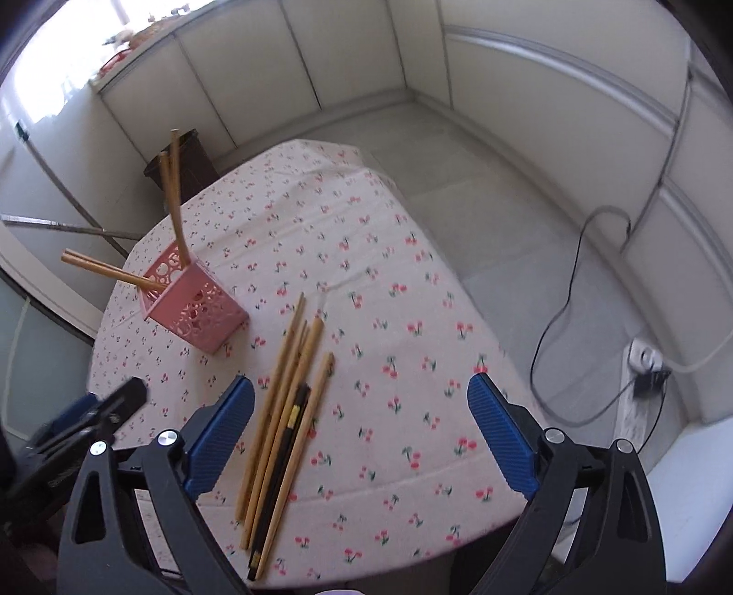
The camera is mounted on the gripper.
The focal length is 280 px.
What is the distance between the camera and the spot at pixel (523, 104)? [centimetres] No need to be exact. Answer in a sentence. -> From the lens, the spot at pixel (523, 104) is about 47 centimetres away.
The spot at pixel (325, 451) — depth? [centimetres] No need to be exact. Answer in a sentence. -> The distance from the camera to the spot at pixel (325, 451) is 21 centimetres.
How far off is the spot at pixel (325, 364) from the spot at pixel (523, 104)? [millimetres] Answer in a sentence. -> The actual distance between the spot at pixel (523, 104) and the spot at pixel (325, 364) is close to 715 millimetres.
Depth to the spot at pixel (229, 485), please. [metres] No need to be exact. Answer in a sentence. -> Relative to the camera, the spot at pixel (229, 485) sits at a depth of 0.21 metres.
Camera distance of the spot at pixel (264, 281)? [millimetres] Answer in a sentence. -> The camera sees the spot at pixel (264, 281) at a depth of 320 millimetres.
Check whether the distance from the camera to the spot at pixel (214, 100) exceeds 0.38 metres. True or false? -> True.
